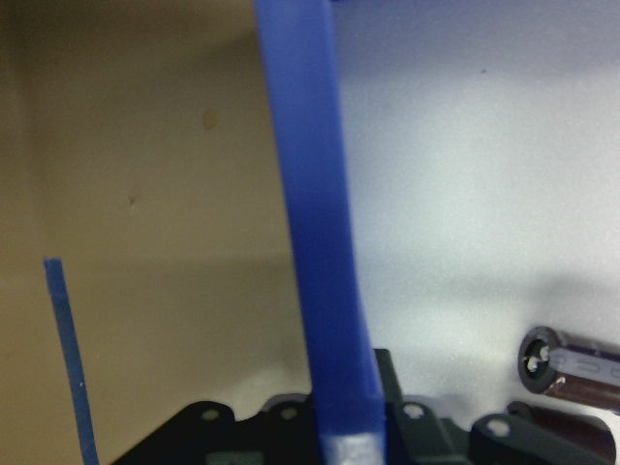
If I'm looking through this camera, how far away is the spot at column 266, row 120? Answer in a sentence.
From where the picture was taken, the spot at column 266, row 120 is about 21.8 cm away.

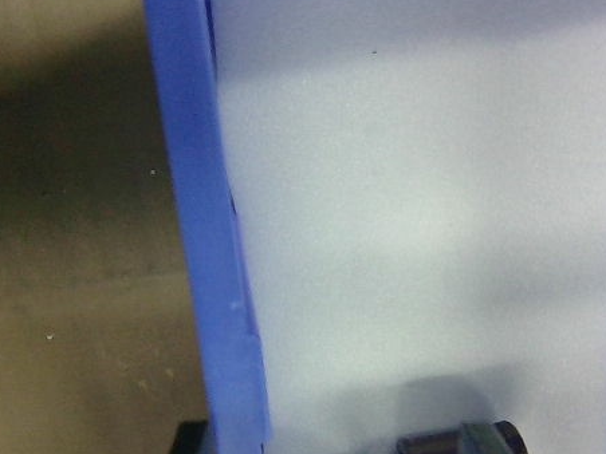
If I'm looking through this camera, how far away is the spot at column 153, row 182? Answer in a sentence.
From where the picture was taken, the spot at column 153, row 182 is about 27.1 cm away.

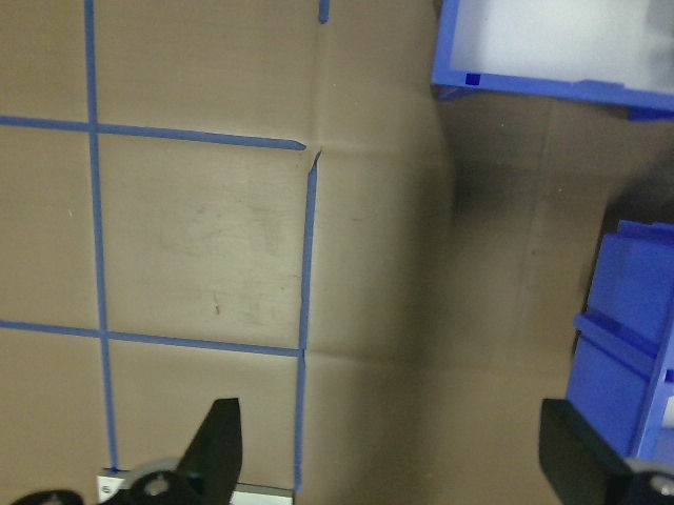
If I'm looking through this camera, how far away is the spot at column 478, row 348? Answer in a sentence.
From where the picture was taken, the spot at column 478, row 348 is about 55.3 cm away.

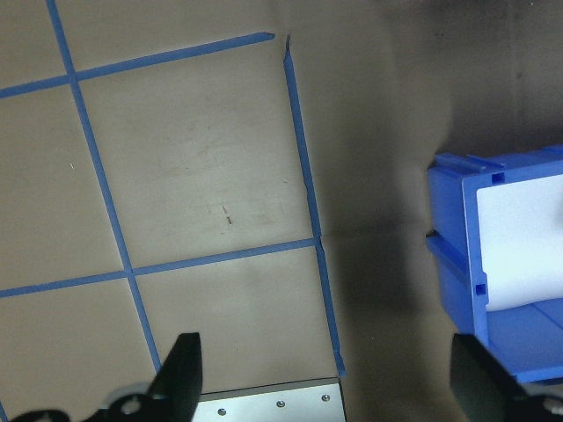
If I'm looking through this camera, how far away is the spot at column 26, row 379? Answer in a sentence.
From where the picture was taken, the spot at column 26, row 379 is about 55.5 cm away.

